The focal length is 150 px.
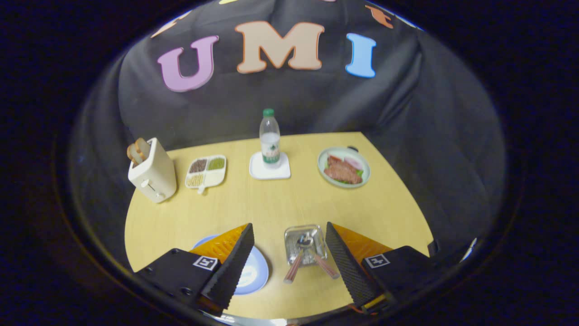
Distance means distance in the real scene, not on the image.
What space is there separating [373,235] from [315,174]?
29.6 cm

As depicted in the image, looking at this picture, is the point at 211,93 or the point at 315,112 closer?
the point at 211,93

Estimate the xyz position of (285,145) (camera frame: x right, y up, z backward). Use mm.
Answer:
(-30, 113, -615)

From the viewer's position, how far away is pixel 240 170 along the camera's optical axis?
50.2 cm

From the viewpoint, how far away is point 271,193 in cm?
44.0

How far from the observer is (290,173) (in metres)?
0.491

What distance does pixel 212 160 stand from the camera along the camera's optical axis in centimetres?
50.5

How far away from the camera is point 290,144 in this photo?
618 mm

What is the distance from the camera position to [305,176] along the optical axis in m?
0.493

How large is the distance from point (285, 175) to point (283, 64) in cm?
48.5

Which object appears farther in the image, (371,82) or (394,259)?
(371,82)

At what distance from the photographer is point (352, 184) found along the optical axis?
0.443m

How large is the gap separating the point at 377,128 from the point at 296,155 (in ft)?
1.844

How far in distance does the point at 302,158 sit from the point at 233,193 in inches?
11.39

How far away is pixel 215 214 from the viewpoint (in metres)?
0.373

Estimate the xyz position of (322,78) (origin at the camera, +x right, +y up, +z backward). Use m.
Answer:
(0.124, 0.430, -0.498)

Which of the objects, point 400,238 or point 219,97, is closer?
point 400,238

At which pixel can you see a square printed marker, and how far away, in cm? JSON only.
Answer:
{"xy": [206, 262], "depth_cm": 5.7}
